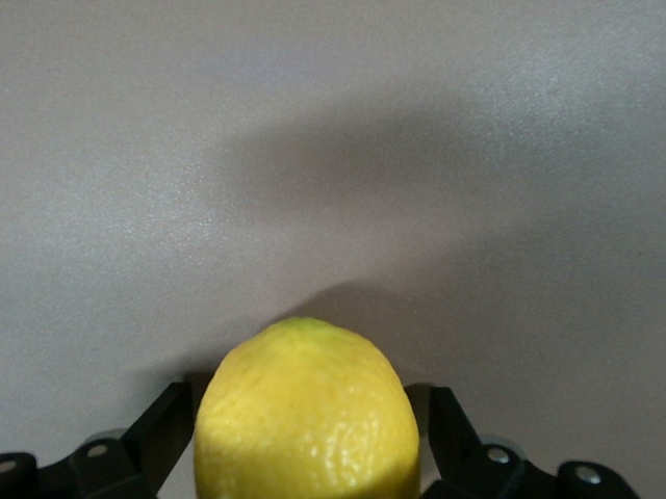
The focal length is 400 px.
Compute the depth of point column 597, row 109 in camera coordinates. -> 134 mm.
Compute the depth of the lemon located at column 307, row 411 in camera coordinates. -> 99 mm.
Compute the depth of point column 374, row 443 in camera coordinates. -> 100 mm.
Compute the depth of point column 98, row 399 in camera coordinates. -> 144 mm.
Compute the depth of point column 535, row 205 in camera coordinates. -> 138 mm.
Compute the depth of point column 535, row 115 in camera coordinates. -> 133 mm.
